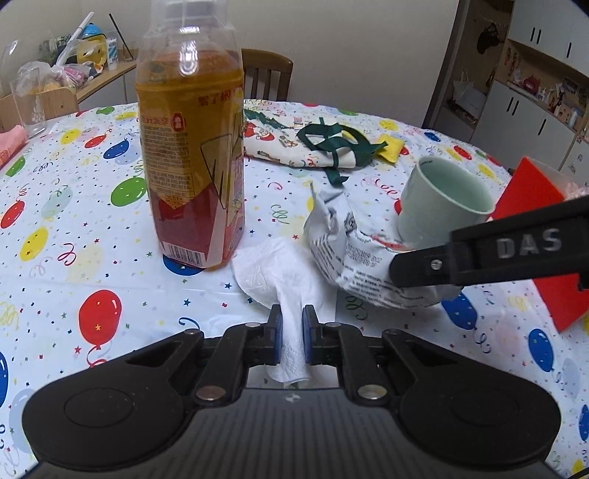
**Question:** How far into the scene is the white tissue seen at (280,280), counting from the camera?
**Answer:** about 6.6 inches

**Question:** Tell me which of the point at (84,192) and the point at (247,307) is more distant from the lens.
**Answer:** the point at (84,192)

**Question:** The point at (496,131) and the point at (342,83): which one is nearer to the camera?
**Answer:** the point at (342,83)

